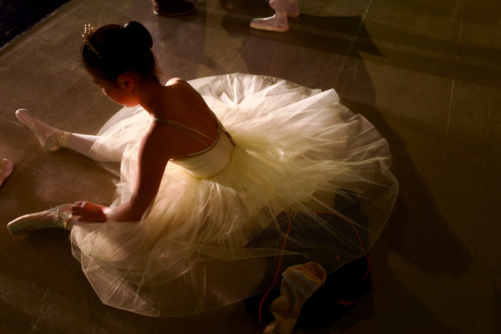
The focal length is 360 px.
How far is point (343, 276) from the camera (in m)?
1.281
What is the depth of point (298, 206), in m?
1.322
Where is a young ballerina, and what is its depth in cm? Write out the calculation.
Pixel: (215, 184)
Opposite edges: (11, 223), (396, 190)
Apparent size = √((396 - 11)² + (223 - 190)²) = 386 px
True size ≈ 140.9 cm
Distance = focal length × true size / apparent size = 360 × 140.9 / 386 = 131.4 cm
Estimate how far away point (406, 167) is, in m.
1.666
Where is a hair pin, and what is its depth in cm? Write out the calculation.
Pixel: (87, 37)
Opposite edges: (86, 24), (99, 57)
Apparent size = √((99 - 86)² + (57 - 24)²) = 35 px
True size ≈ 10.2 cm
Distance = focal length × true size / apparent size = 360 × 10.2 / 35 = 104.9 cm
